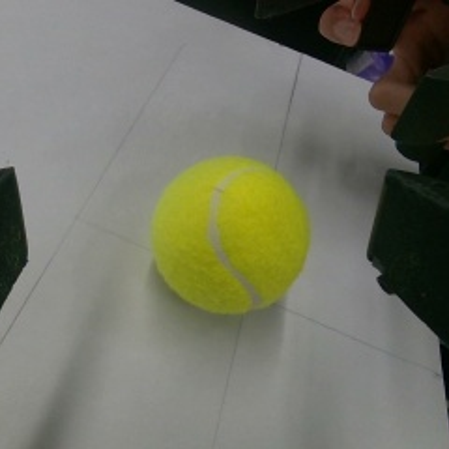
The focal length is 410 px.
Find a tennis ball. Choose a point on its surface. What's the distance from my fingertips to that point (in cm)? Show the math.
Where the fingertips would meet: pixel (189, 206), depth: about 10.8 cm
Tennis ball: pixel (231, 225), depth: about 14.4 cm
Forward = object depth - fingertip depth = 14.4 - 10.8 = 3.6 cm
Right of the fingertips: about 1.6 cm
Down from the fingertips: about 0.5 cm
Total distance = sqrt(forward^2 + right^2 + down^2) = sqrt(3.6^2 + 1.6^2 + 0.5^2) = 4.0 cm
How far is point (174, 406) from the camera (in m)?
0.16
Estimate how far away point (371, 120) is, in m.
0.32
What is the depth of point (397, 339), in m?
0.21
